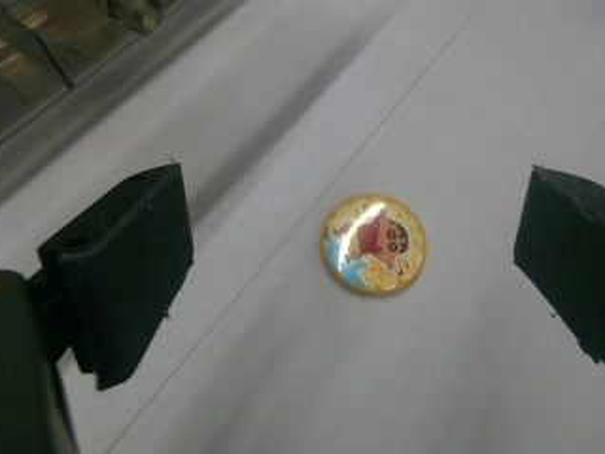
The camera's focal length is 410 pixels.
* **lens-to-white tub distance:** not in view
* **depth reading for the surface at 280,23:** 221 mm
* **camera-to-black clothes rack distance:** no black clothes rack in this image
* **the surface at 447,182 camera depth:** 186 mm
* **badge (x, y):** 375,244
